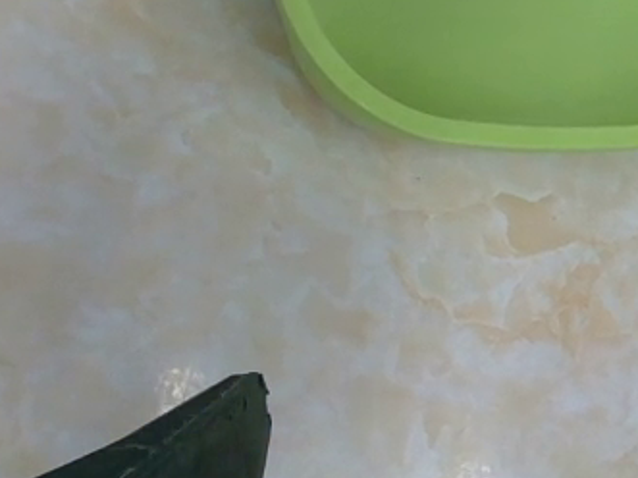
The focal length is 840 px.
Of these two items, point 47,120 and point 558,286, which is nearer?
point 47,120

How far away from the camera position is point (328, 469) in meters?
0.334

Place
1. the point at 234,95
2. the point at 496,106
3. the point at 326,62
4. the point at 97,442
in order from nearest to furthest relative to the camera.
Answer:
the point at 326,62, the point at 97,442, the point at 234,95, the point at 496,106

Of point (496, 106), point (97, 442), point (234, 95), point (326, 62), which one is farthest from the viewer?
point (496, 106)

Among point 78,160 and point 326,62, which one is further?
point 78,160

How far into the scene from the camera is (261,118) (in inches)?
13.80

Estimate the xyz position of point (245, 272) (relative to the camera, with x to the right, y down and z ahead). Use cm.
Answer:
(-2.7, 1.4, 33.9)

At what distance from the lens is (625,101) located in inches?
15.39

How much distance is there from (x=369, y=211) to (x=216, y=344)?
0.271 ft

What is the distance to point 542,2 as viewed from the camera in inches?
15.29

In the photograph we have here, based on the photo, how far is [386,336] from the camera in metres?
0.347

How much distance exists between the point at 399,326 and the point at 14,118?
0.538 feet

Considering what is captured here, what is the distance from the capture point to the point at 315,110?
35.6cm

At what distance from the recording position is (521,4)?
0.385m

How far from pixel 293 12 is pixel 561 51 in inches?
6.54

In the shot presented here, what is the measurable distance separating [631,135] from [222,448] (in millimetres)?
224

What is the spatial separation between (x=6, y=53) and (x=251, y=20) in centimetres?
9.1

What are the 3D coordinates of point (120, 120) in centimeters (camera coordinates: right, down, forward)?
(-7.3, -4.4, 33.8)

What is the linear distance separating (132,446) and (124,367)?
8.52 inches

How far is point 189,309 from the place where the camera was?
1.090 feet

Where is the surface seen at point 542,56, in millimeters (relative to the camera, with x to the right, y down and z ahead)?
(105, -85, 384)

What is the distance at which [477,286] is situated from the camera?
36.0 centimetres

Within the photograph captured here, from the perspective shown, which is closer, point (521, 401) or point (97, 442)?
point (97, 442)
